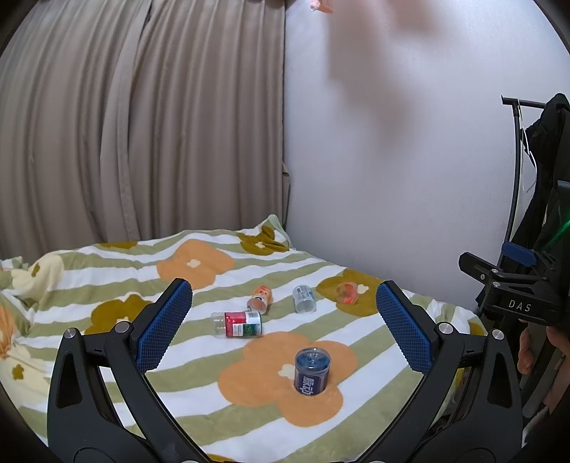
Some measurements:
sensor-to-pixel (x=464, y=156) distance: 0.547m
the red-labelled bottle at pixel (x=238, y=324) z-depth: 0.476m
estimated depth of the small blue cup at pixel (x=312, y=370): 0.296m
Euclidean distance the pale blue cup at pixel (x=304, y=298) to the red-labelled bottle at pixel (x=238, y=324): 0.214m
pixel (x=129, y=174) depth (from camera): 0.801m
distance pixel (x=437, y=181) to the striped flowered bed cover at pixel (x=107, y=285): 1.210m
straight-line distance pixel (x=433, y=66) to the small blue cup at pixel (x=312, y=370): 1.032m
